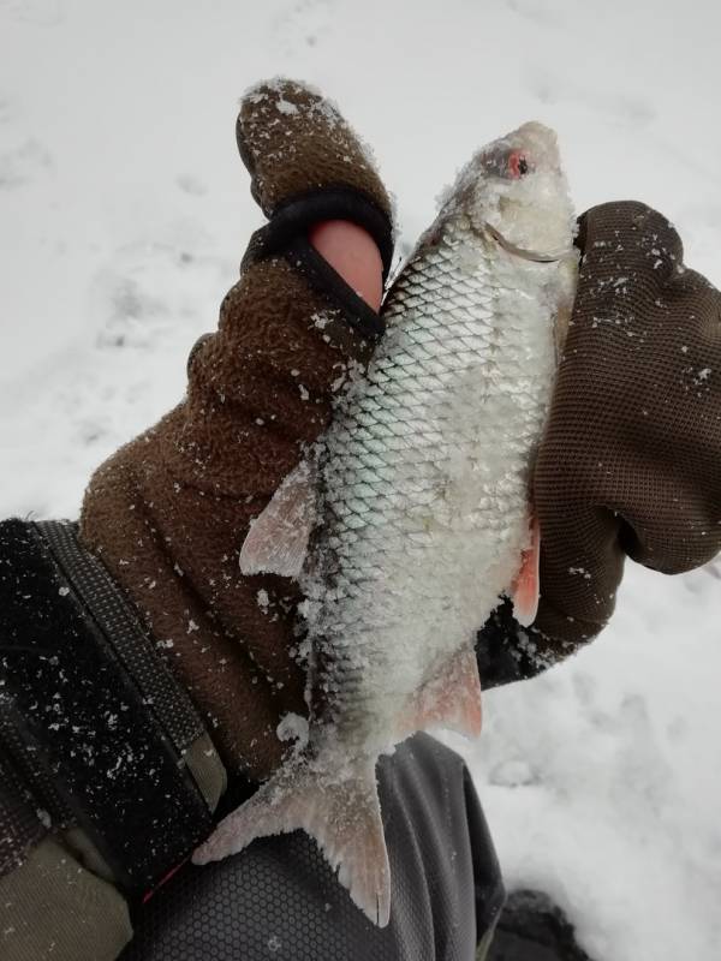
The image puts the brown glove at 244,428 at a depth of 30.4 cm.
The image puts pixel 172,638 at a depth of 30.3 cm.
The image puts pixel 441,320 at a depth of 31.4 cm.
The image puts pixel 695,419 at a depth of 30.4 cm.
The image puts pixel 400,326 at a depth of 31.4 cm.
A straight line from pixel 441,320 to the brown glove at 244,428 would be 6.6 cm long.
